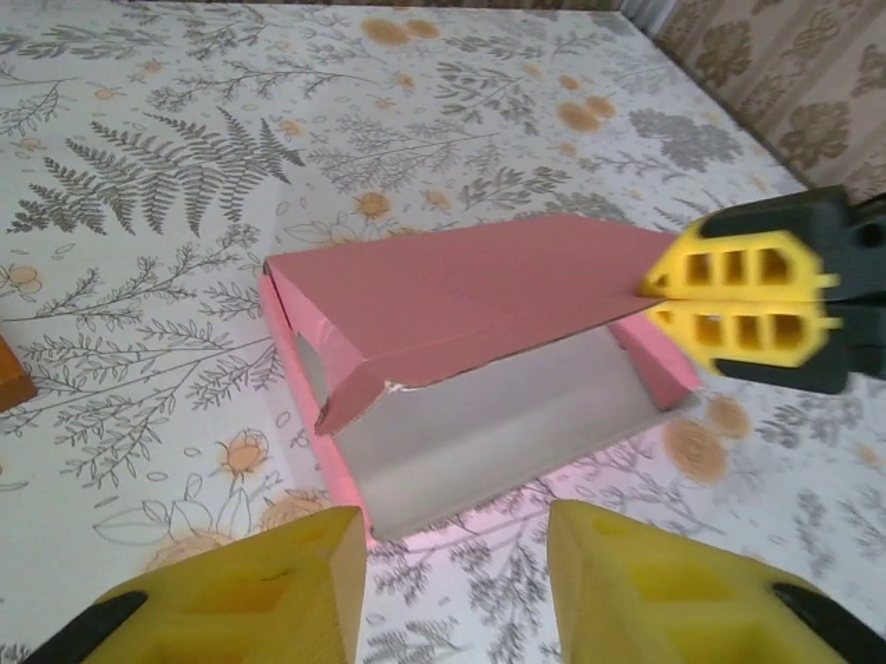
Operator: Still short of the paper box at (457, 363) after the jaws advance 4.8 in straight ahead? Write 1 for yes and 0 for no.
Robot: 0
